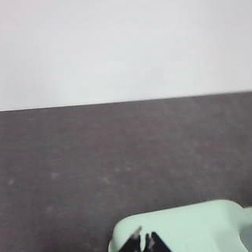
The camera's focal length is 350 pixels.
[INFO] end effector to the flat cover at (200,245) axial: 21 centimetres
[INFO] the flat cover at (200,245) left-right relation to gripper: Right
